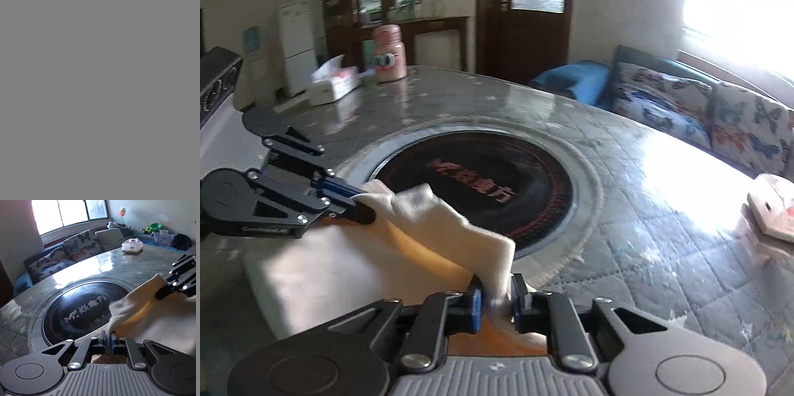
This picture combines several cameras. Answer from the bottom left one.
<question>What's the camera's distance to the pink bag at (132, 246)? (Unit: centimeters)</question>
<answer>Roughly 49.5 cm from the viewpoint.</answer>
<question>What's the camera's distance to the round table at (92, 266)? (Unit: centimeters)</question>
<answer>Roughly 46.5 cm from the viewpoint.</answer>
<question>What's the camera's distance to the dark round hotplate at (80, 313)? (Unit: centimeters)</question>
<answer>Roughly 25.4 cm from the viewpoint.</answer>
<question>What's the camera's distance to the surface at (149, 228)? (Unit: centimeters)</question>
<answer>Roughly 190.0 cm from the viewpoint.</answer>
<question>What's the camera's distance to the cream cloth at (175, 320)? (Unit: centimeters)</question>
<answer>Roughly 15.6 cm from the viewpoint.</answer>
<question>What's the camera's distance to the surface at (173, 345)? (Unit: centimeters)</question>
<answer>Roughly 12.3 cm from the viewpoint.</answer>
